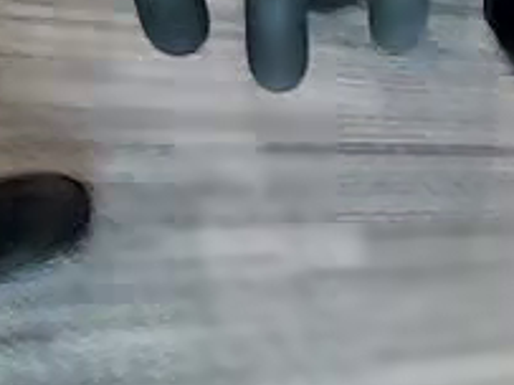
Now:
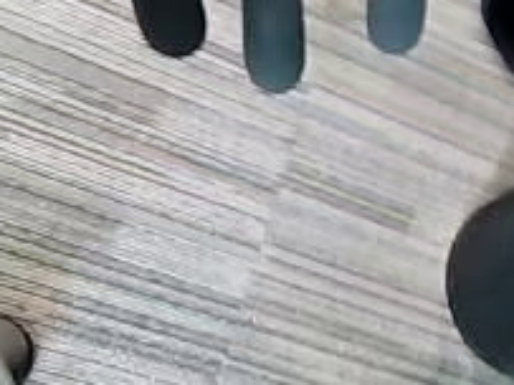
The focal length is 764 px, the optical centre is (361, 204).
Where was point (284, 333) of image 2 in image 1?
[55, 15]
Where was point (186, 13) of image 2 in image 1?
on the gripper
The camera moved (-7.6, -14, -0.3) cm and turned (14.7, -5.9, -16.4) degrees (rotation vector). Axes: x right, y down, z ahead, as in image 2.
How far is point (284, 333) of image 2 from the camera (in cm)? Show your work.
Match in image 1: (55, 15)
Lens distortion: small
With the camera's turn undone = (55, 15) rotated by (-14.7, 5.9, 16.4) degrees = (186, 153)
Parallax in y = 153 − 333 = -180 px
Pixels from centre = 153 − 204 = -51 px
Depth = (focal length × move down − pixels from centre × move ahead) ÷ parallax = (764 × (-14) − (-51) × (-0.3)) ÷ (-180) = (-10696 − 15.3) ÷ (-180) = -10711.3 ÷ (-180) = 59.5 cm
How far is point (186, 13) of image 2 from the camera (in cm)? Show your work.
Match in image 1: it moves with the camera, so can't triangulate
Estimated depth ≈ 17.0 cm
